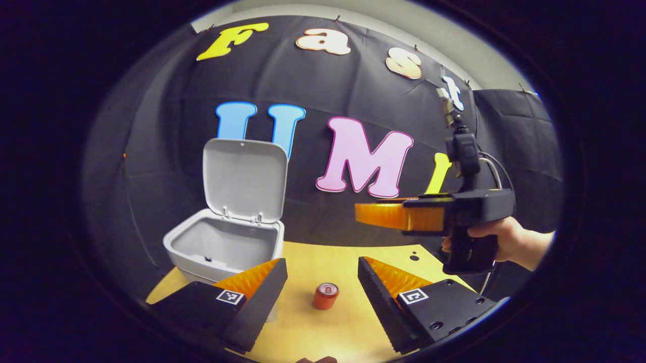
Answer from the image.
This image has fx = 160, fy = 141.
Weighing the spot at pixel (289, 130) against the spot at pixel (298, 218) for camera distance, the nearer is the spot at pixel (289, 130).
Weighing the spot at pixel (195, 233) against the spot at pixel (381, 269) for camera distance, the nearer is the spot at pixel (381, 269).
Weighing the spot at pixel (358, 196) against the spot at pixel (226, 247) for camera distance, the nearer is the spot at pixel (226, 247).
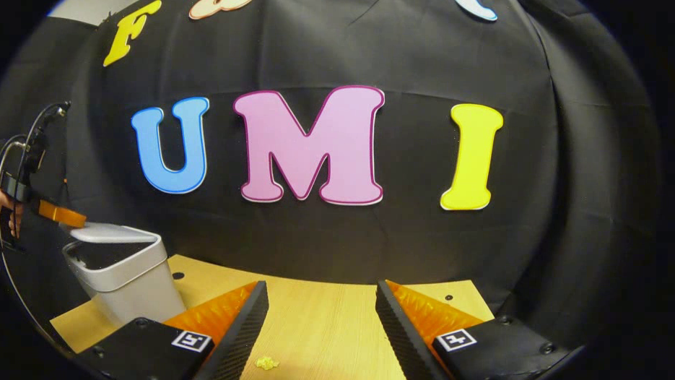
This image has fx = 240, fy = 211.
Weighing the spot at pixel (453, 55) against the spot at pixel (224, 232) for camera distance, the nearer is the spot at pixel (453, 55).
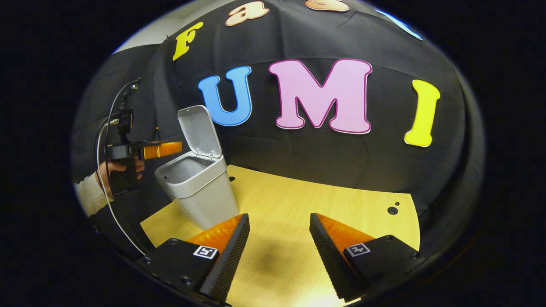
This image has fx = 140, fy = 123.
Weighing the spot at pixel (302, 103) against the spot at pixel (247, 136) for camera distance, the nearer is the spot at pixel (302, 103).
